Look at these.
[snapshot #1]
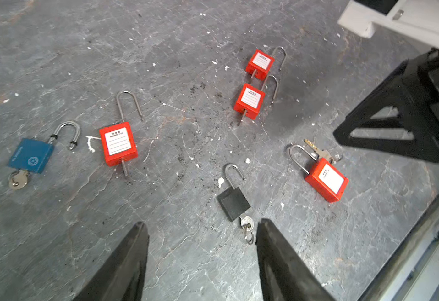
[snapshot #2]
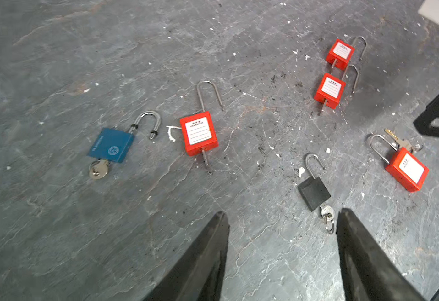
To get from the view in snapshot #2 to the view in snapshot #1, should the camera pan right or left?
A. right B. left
A.

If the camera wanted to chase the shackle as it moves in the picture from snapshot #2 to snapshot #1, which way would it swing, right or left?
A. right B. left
B.

